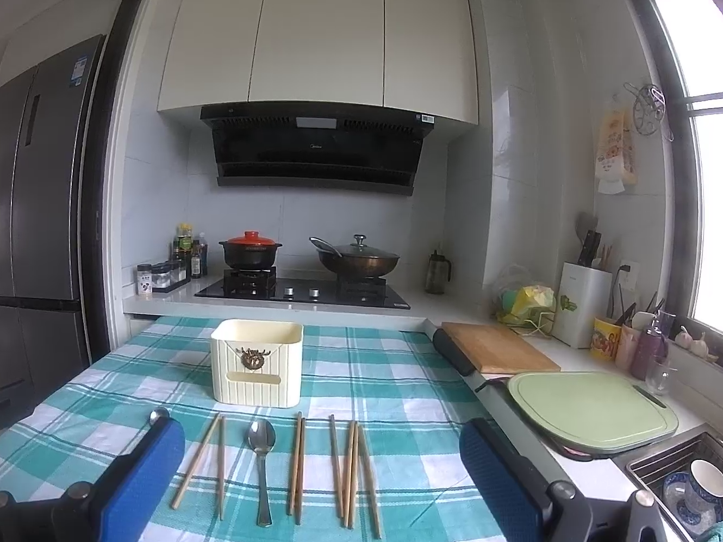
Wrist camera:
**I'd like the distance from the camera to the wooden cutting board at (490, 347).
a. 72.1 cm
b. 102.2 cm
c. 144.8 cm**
a. 72.1 cm

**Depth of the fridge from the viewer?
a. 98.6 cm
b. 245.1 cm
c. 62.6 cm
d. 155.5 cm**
a. 98.6 cm

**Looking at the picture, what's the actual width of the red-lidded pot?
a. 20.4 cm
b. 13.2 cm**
a. 20.4 cm

